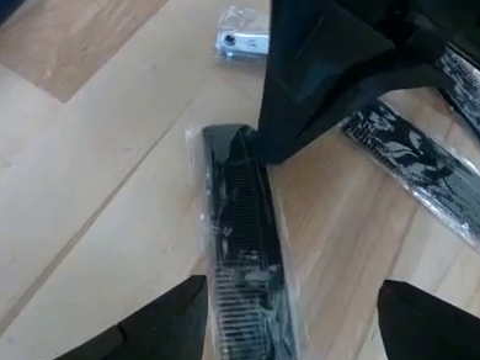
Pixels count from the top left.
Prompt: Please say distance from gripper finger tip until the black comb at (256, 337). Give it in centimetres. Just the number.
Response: 5.7

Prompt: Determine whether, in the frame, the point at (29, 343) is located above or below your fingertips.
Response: below

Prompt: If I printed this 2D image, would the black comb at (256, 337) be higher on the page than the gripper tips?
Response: no

